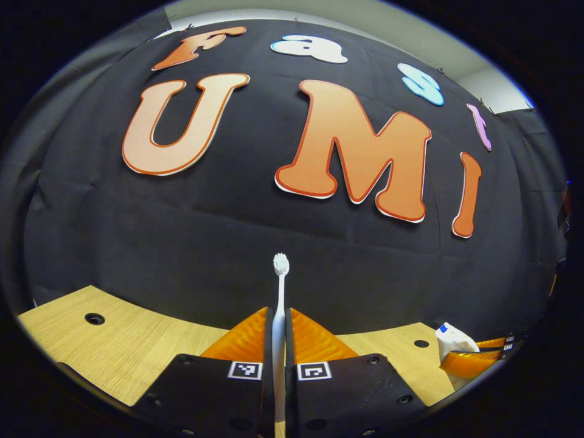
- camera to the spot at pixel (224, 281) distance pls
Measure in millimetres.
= 363
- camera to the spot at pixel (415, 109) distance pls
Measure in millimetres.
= 376
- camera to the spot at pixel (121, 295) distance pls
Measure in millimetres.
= 330
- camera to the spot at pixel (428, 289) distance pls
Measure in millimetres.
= 448
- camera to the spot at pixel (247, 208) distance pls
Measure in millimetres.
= 352
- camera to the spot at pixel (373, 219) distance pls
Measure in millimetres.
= 389
